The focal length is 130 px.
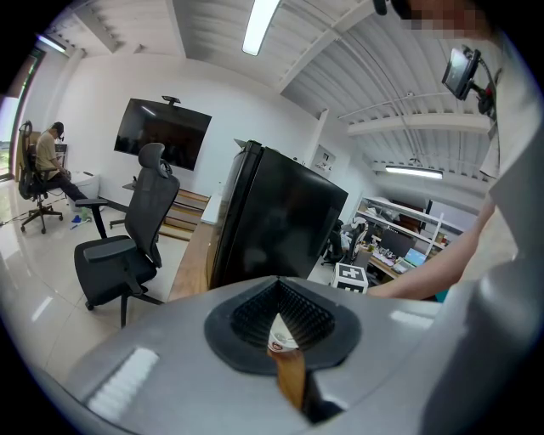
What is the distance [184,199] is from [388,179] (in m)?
4.737

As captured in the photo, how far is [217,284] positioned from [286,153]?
2095 mm

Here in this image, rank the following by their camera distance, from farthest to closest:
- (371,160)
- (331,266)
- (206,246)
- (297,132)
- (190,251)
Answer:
1. (371,160)
2. (331,266)
3. (297,132)
4. (206,246)
5. (190,251)

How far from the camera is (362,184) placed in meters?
2.868

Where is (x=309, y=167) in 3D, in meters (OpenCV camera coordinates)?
(0.595, -0.799, 2.021)

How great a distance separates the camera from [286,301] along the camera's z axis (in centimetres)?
9.3

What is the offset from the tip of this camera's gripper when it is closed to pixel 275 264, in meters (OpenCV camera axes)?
(-0.002, 0.108, 0.295)

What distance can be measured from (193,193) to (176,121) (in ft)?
3.236

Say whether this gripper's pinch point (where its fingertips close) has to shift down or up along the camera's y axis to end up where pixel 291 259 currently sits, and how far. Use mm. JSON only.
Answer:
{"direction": "down", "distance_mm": 98}

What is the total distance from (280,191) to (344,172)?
257.2cm

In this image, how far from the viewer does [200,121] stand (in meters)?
1.173

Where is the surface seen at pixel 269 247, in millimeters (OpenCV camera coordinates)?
(-12, 95, 371)

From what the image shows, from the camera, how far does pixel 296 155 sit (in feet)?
6.749

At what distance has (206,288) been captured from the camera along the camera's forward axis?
1.243 ft

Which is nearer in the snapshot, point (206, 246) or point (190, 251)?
point (190, 251)

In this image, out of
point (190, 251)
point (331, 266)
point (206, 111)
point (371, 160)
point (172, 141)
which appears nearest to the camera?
point (190, 251)

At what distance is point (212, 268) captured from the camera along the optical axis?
336 mm

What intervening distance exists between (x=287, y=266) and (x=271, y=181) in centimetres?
29.5

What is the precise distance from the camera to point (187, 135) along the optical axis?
3.861 ft

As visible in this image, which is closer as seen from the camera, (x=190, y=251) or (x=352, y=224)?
(x=190, y=251)

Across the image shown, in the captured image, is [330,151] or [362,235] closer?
[362,235]

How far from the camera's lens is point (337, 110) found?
70.16 inches

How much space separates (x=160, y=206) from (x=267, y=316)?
2.505 feet

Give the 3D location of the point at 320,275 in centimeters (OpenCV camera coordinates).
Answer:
(82.8, 106.8, 207.6)

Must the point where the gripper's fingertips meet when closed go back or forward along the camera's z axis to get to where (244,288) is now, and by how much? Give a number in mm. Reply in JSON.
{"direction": "back", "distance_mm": 23}

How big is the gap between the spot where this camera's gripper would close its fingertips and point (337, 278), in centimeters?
15.8

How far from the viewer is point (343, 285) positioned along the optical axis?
0.198 m
